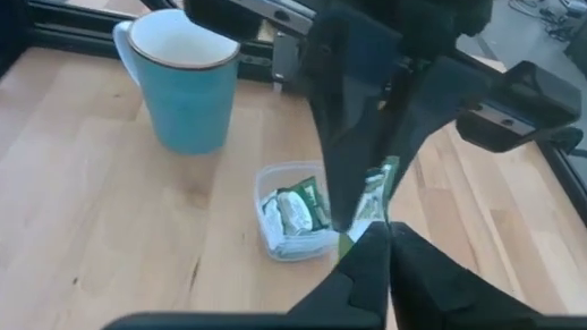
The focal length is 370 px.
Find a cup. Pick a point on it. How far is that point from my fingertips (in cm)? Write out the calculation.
Where the fingertips would meet: at (383, 247), depth: about 10.9 cm
Cup: at (179, 58), depth: about 31.8 cm
Ahead = object depth - fingertip depth = 31.8 - 10.9 = 20.9 cm
Right of the fingertips: about -15.6 cm
Down from the fingertips: about -12.8 cm
Distance = sqrt(ahead^2 + right^2 + down^2) = sqrt(20.9^2 + (-15.6)^2 + (-12.8)^2) = 29.1 cm
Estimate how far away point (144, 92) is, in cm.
35.1
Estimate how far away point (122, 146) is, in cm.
39.0
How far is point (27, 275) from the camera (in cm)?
28.7
